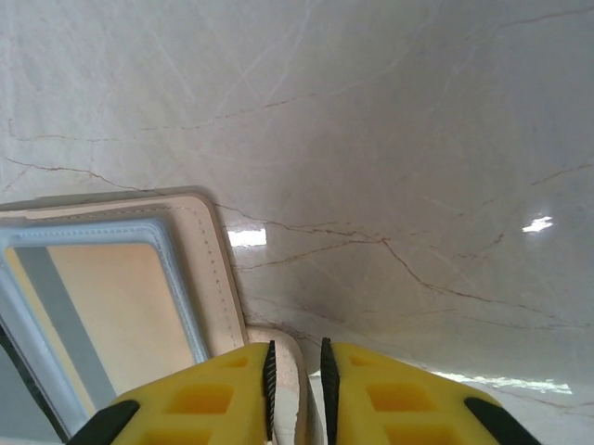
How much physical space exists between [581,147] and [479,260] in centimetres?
2.8

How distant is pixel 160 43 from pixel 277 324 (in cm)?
7.5

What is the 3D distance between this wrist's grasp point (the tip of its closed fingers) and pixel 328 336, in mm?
11

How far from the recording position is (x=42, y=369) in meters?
0.135

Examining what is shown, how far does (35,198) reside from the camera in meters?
0.106

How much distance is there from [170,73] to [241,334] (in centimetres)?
7.0

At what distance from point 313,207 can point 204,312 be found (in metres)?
0.046

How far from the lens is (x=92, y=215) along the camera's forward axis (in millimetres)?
100

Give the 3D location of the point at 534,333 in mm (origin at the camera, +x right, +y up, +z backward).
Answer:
(56, -25, -83)

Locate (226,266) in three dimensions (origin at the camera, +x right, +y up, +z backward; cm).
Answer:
(-1.7, -1.1, -9.7)

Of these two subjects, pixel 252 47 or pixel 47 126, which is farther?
pixel 47 126

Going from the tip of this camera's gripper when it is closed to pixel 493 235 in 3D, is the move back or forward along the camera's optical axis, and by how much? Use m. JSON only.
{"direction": "back", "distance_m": 0.017}

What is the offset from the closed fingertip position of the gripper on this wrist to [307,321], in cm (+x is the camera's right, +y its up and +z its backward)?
(0.3, 0.9, -0.6)

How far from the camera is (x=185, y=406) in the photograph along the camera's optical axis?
0.069 metres

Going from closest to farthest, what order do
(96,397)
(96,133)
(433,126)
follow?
(433,126) < (96,133) < (96,397)

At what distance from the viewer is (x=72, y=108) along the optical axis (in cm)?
9.0

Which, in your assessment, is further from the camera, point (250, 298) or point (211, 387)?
point (250, 298)

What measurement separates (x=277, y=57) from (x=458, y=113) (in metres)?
0.037

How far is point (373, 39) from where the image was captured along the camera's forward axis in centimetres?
6.7

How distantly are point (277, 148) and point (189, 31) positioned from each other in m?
0.030

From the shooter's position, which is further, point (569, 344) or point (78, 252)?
point (78, 252)

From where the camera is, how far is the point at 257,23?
71 mm

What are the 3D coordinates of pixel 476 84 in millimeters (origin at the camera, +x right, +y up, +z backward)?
(33, 25, -65)

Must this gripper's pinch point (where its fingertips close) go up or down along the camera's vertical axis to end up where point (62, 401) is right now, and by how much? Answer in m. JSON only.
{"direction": "down", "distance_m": 0.035}

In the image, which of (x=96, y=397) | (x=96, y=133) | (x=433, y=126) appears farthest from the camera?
(x=96, y=397)

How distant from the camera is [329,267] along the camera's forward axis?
3.54 inches

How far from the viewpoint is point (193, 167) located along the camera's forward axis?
88 millimetres
